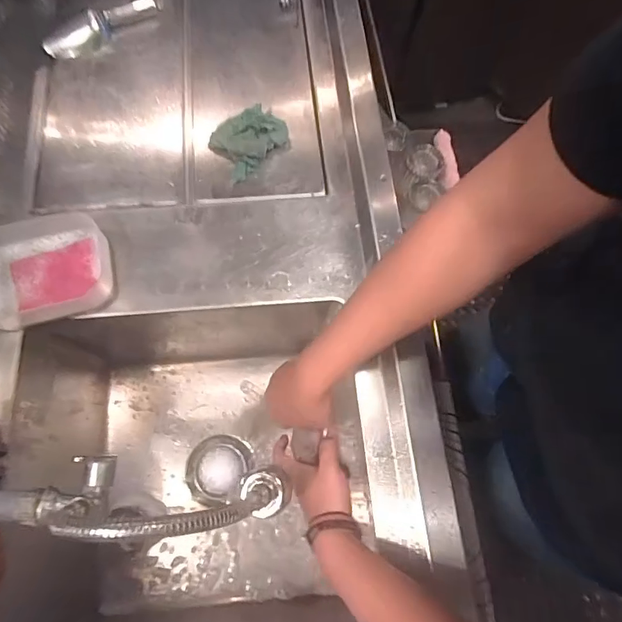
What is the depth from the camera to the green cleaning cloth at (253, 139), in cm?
61.5
